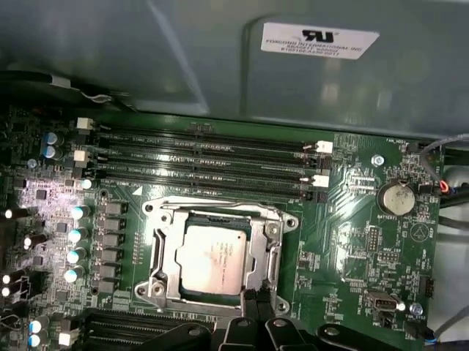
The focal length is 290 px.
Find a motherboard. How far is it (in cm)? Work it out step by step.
Location: (142, 219)
Opposite edges: (219, 120), (219, 318)
Size in the image = 318 − 120 = 198 px
True size ≈ 13.1 cm
Depth = focal length × true size ÷ size in the image = 290 × 13.1 ÷ 198 = 19.2 cm
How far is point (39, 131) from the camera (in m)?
0.196
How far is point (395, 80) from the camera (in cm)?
10.5
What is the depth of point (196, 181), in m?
0.189
